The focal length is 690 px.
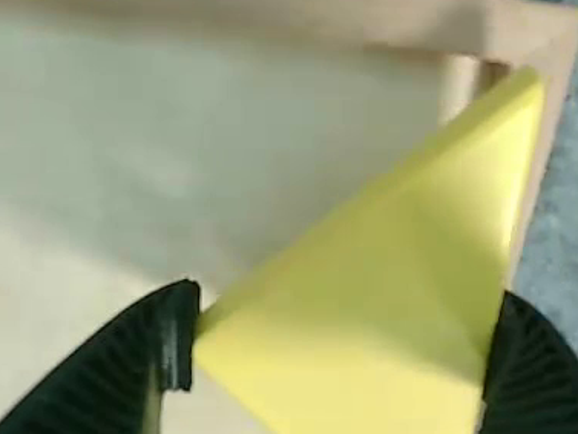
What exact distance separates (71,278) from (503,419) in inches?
3.15

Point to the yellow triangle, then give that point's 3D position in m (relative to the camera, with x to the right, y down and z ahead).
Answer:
(390, 312), at (0.015, 0.014, 0.107)

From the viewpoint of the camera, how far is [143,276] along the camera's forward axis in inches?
5.11

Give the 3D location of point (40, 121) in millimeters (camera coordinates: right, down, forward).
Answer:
(-43, -17, 120)

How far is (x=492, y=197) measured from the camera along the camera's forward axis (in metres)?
0.097

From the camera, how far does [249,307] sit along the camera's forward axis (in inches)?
4.22

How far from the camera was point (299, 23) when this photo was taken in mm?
107

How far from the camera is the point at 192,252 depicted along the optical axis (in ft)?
0.419

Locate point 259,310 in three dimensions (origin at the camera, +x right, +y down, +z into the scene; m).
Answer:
(-0.004, 0.014, 0.107)

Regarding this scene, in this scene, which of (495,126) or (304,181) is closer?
(495,126)

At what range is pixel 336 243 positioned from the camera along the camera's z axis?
10.2cm

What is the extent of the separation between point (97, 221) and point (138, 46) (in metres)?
0.033

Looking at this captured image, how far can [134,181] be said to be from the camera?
0.123 meters

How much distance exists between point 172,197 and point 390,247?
0.043 meters

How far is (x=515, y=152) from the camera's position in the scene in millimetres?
95

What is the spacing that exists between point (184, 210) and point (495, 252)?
55 millimetres

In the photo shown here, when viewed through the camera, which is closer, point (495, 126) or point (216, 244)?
point (495, 126)
